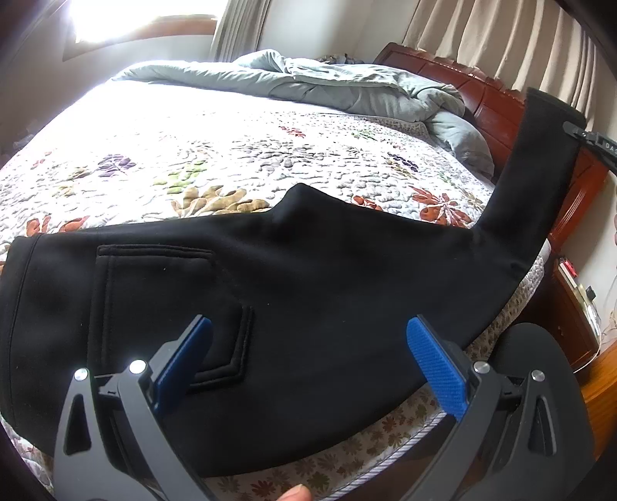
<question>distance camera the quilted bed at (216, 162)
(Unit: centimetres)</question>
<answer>31.0 centimetres.</answer>
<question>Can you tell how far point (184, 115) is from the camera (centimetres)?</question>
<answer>50.4 centimetres.</answer>
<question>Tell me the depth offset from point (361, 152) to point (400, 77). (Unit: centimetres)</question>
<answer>40.0 centimetres.</answer>
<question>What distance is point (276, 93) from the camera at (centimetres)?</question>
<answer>82.7 centimetres.</answer>
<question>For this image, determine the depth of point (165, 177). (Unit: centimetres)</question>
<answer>25.9 centimetres.</answer>
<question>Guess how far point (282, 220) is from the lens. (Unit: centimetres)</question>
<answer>21.9 centimetres.</answer>
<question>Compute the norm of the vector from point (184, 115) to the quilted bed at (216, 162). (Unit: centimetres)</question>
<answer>37.6 centimetres.</answer>
